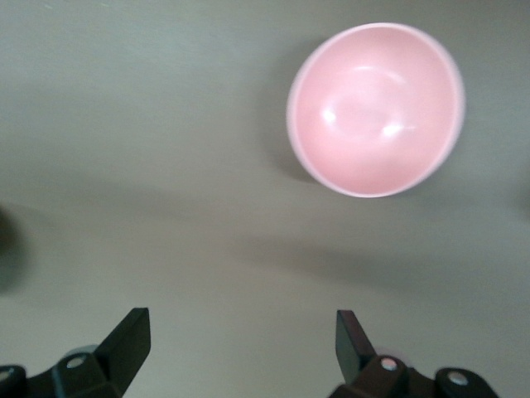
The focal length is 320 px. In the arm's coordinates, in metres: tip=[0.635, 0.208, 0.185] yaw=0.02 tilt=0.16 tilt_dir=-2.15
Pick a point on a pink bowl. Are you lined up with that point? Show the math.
Pink bowl: at (374, 108)
Going straight down, the gripper lands at: (271, 212)
Offset right in the image: about 0.098 m
Offset up in the image: about 0.107 m
Image right, in the arm's axes = (cos(yaw), sin(yaw)) = (cos(0.02), sin(0.02)) = (1.000, 0.020)
Image up, in the arm's axes = (-sin(yaw), cos(yaw)) = (-0.020, 1.000)
Move = offset right * image right + offset up * image up = 0.098 * (1.000, 0.020) + 0.107 * (-0.020, 1.000) = (0.096, 0.109) m
Target = tip + move = (0.635, 0.208) + (0.096, 0.109) = (0.731, 0.317) m
Distance to move = sqrt(0.096^2 + 0.109^2) = 0.145 m
Lined up (within 0.02 m)? 0.145 >= 0.02, so no
